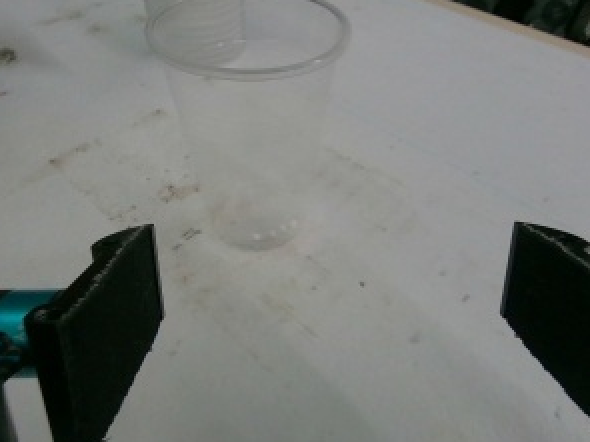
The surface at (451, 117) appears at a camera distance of 11.2 inches.
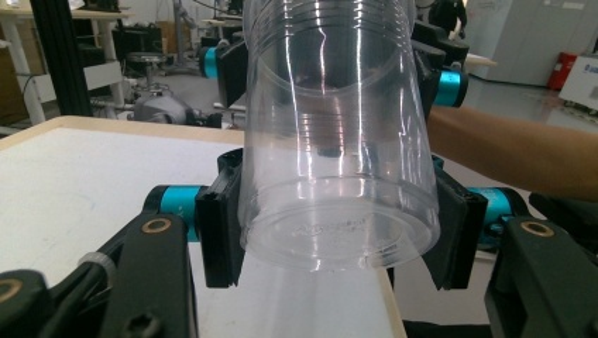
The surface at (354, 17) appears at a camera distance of 3.6 inches.
